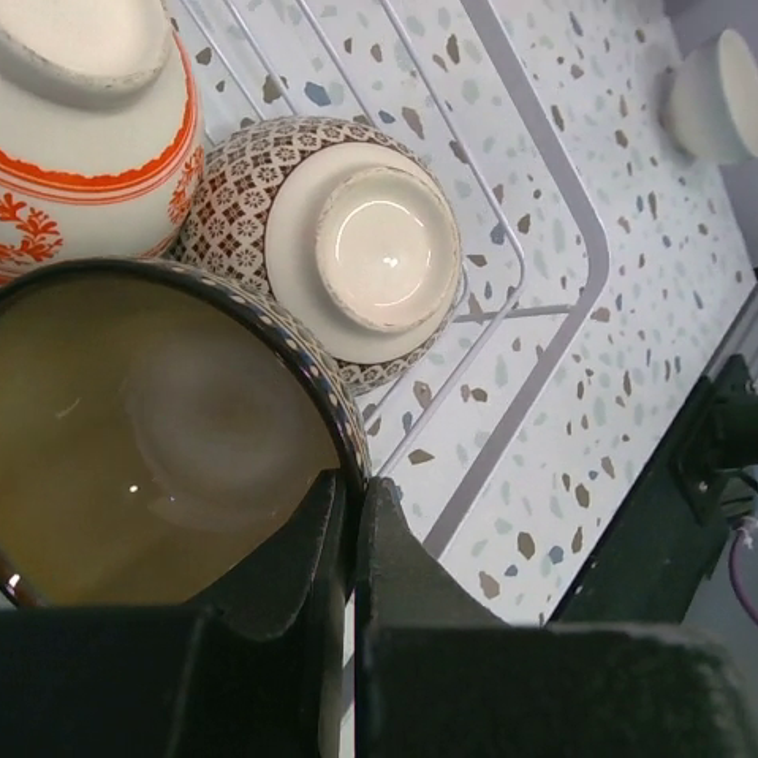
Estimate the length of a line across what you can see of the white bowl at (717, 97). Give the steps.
Physical span: about 11.0 cm
Edges: (700, 47), (728, 165)
Span in the image = sqrt((728 - 700)^2 + (165 - 47)^2) = 121 px
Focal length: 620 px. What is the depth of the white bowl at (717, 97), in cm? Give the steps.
Depth = focal length * physical span / span in the image = 620 * 11.0 / 121 = 56.4 cm
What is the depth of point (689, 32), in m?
0.670
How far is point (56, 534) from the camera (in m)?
0.163
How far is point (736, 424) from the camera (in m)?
0.533
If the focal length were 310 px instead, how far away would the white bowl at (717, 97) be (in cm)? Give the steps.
Depth = focal length * physical span / span in the image = 310 * 11.0 / 121 = 28.2 cm
